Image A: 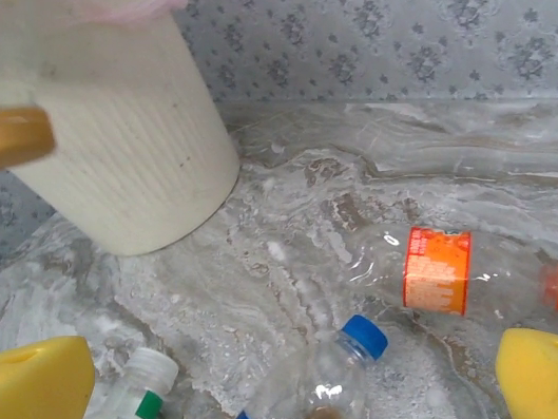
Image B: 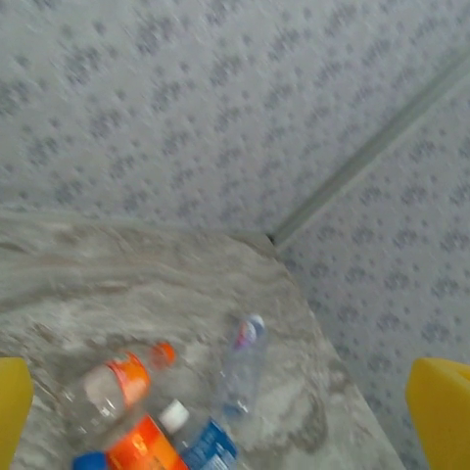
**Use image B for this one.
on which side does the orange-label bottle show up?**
left

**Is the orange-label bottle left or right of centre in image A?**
right

